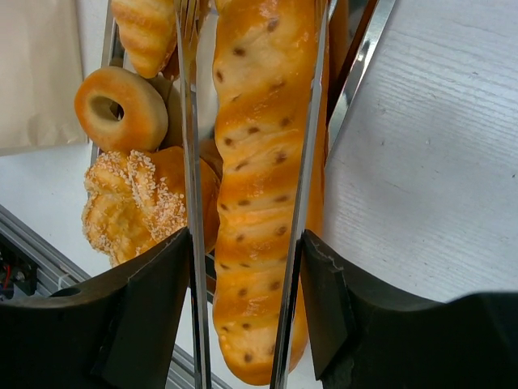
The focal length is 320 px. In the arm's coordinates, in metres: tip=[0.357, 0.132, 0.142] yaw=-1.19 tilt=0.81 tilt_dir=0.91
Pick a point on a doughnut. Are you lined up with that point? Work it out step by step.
Doughnut: pixel (122, 109)
Going straight down, the gripper lands at: (308, 199)
Gap right in the image ~ -0.194 m
Gap up in the image ~ 0.067 m
Image right, in the arm's axes = (cos(yaw), sin(yaw)) = (cos(-1.19), sin(-1.19)) = (0.372, -0.928)
Image up, in the arm's axes = (-sin(yaw), cos(yaw)) = (0.928, 0.372)
Move = gap right * image right + gap up * image up = -0.194 * (0.372, -0.928) + 0.067 * (0.928, 0.372) = (-0.010, 0.205) m
Target = tip + move = (0.357, 0.132) + (-0.010, 0.205) = (0.347, 0.337) m
Length of the move = sqrt((-0.010)**2 + 0.205**2) = 0.205 m
Lined up (within 0.02 m)? 0.205 >= 0.02, so no
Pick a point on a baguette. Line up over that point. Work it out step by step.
Baguette: pixel (259, 162)
Going straight down, the gripper lands at: (308, 199)
Gap right in the image ~ -0.031 m
Gap up in the image ~ 0.025 m
Image right, in the arm's axes = (cos(yaw), sin(yaw)) = (cos(-1.19), sin(-1.19)) = (0.372, -0.928)
Image up, in the arm's axes = (-sin(yaw), cos(yaw)) = (0.928, 0.372)
Move = gap right * image right + gap up * image up = -0.031 * (0.372, -0.928) + 0.025 * (0.928, 0.372) = (0.012, 0.038) m
Target = tip + move = (0.357, 0.132) + (0.012, 0.038) = (0.369, 0.170) m
Length of the move = sqrt(0.012**2 + 0.038**2) = 0.040 m
Lined up to begin with (within 0.02 m)? 0.040 >= 0.02, so no
